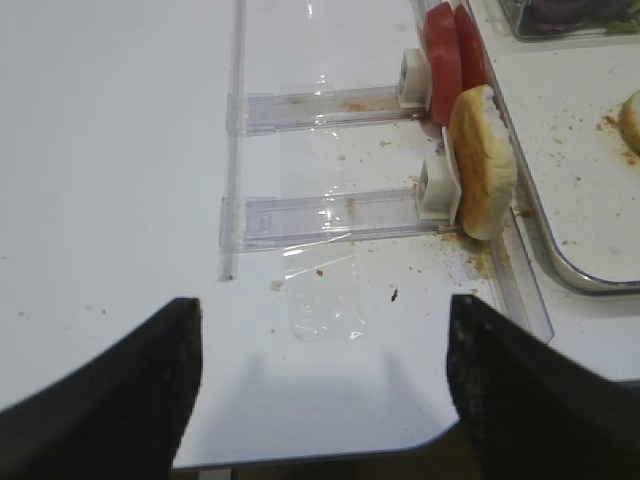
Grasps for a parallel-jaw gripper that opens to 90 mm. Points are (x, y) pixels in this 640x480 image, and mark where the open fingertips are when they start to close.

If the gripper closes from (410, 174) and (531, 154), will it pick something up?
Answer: Yes

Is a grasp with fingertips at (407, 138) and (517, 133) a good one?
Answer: Yes

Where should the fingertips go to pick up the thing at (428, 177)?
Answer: [[403, 152], [537, 164]]

